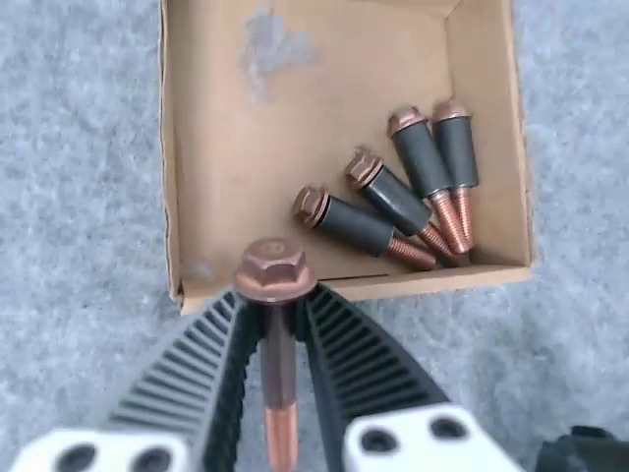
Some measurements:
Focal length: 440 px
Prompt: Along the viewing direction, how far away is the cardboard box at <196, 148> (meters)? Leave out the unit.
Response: 0.199

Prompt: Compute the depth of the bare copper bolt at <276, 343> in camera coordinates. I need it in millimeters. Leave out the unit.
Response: 120

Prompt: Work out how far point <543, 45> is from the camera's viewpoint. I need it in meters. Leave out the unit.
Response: 0.235

